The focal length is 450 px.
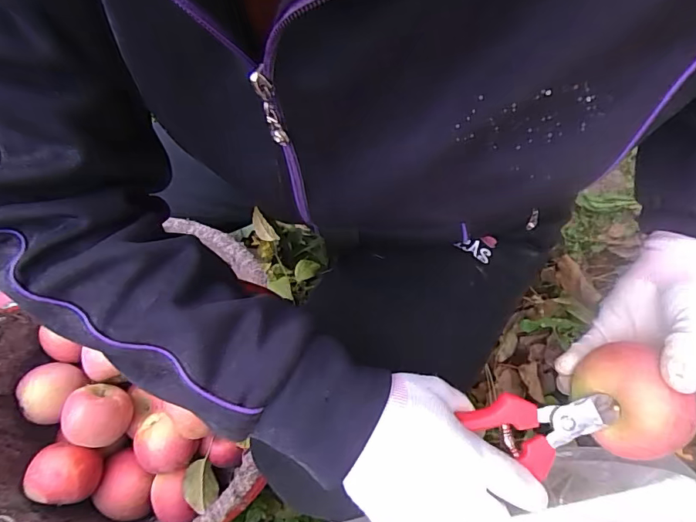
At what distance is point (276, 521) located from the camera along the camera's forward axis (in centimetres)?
57.0

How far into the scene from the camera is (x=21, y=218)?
0.24m

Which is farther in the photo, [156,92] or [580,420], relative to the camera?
[580,420]

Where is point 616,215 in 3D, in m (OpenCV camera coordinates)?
(0.359, -0.060, 0.614)

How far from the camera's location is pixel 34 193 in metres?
0.24

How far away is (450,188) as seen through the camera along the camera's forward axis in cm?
23.1

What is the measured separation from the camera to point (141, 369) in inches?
10.38

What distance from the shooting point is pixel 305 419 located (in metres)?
0.25

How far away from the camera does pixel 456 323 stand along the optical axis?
0.40 meters

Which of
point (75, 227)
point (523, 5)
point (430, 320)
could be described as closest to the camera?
point (523, 5)

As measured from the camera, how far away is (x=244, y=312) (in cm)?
25.8

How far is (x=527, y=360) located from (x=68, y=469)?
0.56 m

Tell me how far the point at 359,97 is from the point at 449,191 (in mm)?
69

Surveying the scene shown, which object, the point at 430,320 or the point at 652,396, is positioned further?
the point at 430,320

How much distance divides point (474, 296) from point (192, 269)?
250mm

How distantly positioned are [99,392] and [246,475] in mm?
229

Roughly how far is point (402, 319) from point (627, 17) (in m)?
0.28

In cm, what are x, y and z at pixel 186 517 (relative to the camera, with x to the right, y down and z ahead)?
(-19.0, 30.2, 52.6)

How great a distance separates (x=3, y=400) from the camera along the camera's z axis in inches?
20.89

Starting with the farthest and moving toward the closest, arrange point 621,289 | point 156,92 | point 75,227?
point 621,289
point 75,227
point 156,92

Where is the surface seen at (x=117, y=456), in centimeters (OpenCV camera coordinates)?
(-28.5, 24.2, 55.3)

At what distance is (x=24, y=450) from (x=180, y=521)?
0.21m

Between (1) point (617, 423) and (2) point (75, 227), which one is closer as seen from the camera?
(2) point (75, 227)
